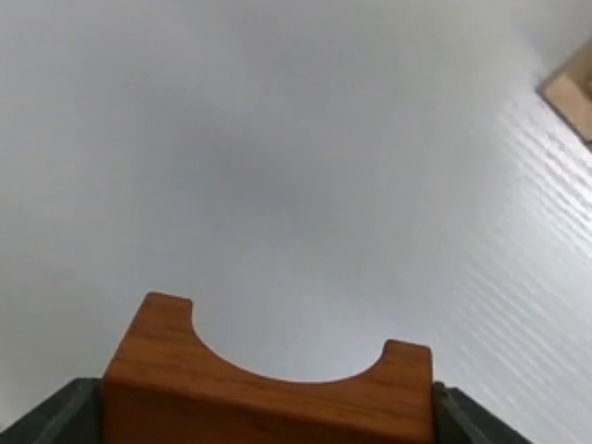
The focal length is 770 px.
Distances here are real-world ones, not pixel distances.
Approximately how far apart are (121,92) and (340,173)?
10.0 centimetres

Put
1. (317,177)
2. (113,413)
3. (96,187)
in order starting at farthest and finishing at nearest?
(96,187) > (317,177) > (113,413)

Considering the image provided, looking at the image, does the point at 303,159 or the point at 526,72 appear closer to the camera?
the point at 526,72

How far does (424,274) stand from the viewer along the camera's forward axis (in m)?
0.31

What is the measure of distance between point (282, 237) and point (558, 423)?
0.442 ft

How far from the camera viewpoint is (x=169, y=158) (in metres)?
0.33

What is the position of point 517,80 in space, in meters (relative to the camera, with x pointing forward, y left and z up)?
(0.291, -0.082, 0.052)

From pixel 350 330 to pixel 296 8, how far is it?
5.15 inches

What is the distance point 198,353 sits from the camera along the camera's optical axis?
5.69 inches

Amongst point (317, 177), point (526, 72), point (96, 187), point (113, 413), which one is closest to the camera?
point (113, 413)

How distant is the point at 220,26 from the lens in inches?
12.36

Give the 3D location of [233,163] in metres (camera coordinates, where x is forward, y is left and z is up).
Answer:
(0.320, 0.026, 0.024)

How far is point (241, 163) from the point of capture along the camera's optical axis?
31.9 cm

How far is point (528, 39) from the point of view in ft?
0.95

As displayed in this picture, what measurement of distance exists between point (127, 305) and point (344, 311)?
3.87 inches

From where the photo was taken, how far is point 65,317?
1.138 ft

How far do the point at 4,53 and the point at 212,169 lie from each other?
10.7cm

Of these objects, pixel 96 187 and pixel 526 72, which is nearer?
pixel 526 72

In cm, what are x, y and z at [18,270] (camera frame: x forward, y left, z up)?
(34.9, 12.9, -2.3)

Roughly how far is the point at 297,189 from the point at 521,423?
132 millimetres

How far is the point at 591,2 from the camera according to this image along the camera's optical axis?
283mm

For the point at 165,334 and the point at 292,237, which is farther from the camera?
the point at 292,237

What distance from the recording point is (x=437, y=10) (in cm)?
29.5
